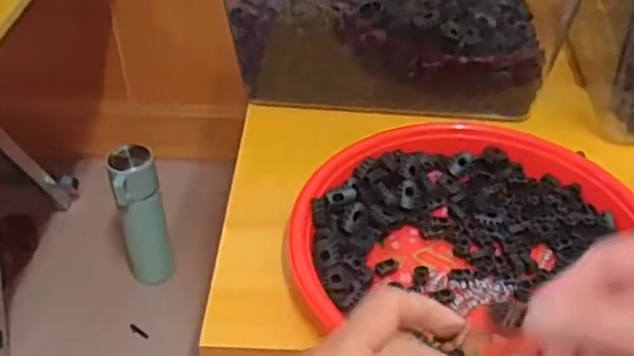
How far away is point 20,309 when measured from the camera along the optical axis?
1.06m

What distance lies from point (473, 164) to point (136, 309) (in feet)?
2.35

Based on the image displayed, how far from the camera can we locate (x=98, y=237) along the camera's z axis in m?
1.19

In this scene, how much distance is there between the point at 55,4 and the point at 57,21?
35mm

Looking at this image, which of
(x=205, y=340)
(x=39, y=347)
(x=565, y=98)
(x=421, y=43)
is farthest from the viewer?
(x=39, y=347)

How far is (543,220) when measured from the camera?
47.5 centimetres

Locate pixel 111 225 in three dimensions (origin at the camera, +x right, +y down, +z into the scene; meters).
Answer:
(-0.369, 0.086, 1.215)

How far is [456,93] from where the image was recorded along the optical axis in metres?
0.57

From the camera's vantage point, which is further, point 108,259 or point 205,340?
point 108,259

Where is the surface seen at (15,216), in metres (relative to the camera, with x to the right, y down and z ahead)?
(-0.507, 0.065, 1.137)

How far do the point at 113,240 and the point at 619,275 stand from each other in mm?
1018

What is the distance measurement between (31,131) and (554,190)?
1.15 meters

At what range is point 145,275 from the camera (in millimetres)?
1073

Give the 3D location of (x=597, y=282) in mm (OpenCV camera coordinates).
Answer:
(126, 47, 303)

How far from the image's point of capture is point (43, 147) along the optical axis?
139.3cm

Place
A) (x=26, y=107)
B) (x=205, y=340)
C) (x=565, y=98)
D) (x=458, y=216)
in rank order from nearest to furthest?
(x=205, y=340) < (x=458, y=216) < (x=565, y=98) < (x=26, y=107)

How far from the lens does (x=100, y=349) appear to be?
1.01 m

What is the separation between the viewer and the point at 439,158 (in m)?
0.53

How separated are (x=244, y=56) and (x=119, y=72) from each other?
700 millimetres

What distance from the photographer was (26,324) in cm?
104.1

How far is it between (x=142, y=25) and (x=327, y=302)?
0.88 m

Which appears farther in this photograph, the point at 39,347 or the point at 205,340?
the point at 39,347

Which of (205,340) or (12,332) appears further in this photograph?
(12,332)
